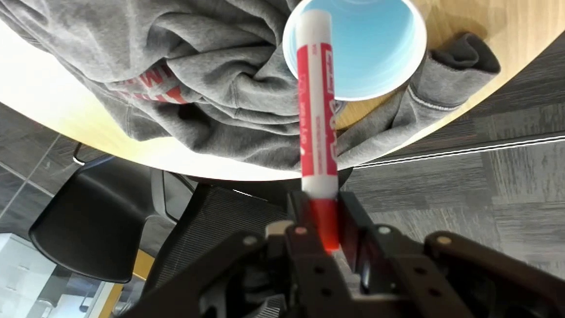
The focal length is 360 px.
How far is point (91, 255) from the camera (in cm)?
141.5
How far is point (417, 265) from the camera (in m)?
0.100
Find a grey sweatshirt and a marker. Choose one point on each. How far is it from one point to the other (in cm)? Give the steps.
Grey sweatshirt: pixel (177, 61), depth ≈ 34.8 cm
Marker: pixel (314, 53), depth ≈ 16.8 cm
Difference across the image ≈ 11.6 cm
Depth difference = 34.8 − 16.8 = 18.0 cm
Straight-line distance = √(difference across the image² + depth difference²) = √(11.6² + 18.0²) = 21.4 cm
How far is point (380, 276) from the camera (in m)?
0.111
